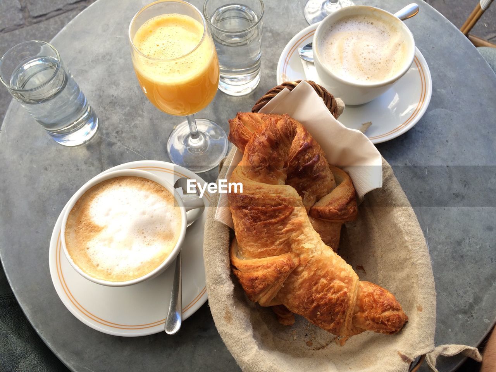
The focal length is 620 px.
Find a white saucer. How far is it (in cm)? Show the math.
Pixel: (141, 295)
Opposite edges: (81, 321), (210, 198)
Apparent span = √((210 - 81)² + (321 - 198)²) = 178 px
Physical span ≈ 15.3 cm
Depth = focal length · physical span / apparent span = 620 · 15.3 / 178 = 53.3 cm
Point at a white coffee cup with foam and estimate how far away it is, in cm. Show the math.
Pixel: (125, 226)
Opposite edges: (64, 250), (201, 198)
Apparent span = √((201 - 64)² + (250 - 198)²) = 147 px
Physical span ≈ 12.4 cm
Depth = focal length · physical span / apparent span = 620 · 12.4 / 147 = 52.3 cm
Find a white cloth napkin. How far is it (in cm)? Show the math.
Pixel: (328, 139)
Opposite edges: (237, 151), (376, 148)
Apparent span = √((376 - 237)² + (151 - 148)²) = 139 px
Physical span ≈ 11.4 cm
Depth = focal length · physical span / apparent span = 620 · 11.4 / 139 = 50.8 cm
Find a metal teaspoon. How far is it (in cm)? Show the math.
Pixel: (176, 281)
Opposite edges: (172, 333), (184, 177)
Apparent span = √((184 - 172)² + (333 - 177)²) = 156 px
Physical span ≈ 13.3 cm
Depth = focal length · physical span / apparent span = 620 · 13.3 / 156 = 52.9 cm
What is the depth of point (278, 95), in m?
0.507
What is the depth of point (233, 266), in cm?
48.5
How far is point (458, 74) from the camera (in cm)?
63.7
